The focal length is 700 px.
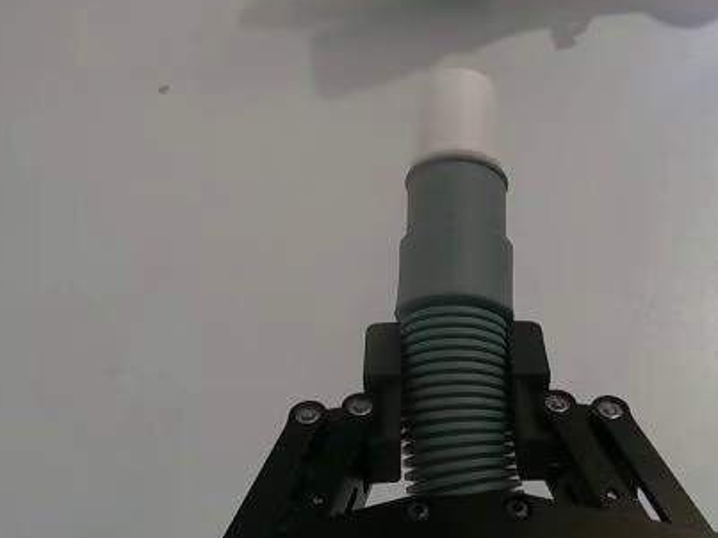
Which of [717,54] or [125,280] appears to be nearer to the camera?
[125,280]

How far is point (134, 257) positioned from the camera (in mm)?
305

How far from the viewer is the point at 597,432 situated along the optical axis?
0.144 meters

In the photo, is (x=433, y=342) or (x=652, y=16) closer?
(x=433, y=342)

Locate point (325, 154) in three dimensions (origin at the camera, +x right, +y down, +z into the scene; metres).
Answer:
(-0.015, -0.054, 0.333)

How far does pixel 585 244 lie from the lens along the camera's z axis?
29.6cm

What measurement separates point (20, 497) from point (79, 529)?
2.5 centimetres

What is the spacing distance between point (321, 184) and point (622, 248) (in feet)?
0.449

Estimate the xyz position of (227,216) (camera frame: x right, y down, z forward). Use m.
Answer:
(-0.057, -0.023, 0.315)

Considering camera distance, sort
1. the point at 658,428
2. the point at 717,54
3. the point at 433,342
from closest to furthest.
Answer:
the point at 433,342 < the point at 658,428 < the point at 717,54

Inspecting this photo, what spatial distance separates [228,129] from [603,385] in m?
0.209

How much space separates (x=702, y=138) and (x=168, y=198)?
0.828 ft

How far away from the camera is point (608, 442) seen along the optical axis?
141 mm

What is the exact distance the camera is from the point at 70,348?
28.3 centimetres

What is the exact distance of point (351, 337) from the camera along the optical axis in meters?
0.278

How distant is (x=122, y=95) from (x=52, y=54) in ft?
0.173

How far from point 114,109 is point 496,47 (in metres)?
0.197

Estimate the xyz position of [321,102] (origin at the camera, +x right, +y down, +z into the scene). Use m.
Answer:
(-0.018, -0.083, 0.352)

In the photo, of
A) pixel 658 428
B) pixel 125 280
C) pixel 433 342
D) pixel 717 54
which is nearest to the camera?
pixel 433 342

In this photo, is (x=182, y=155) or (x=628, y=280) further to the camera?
(x=182, y=155)

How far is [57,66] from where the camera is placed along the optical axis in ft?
1.232

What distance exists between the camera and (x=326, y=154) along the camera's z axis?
333mm

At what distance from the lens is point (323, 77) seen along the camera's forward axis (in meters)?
0.362
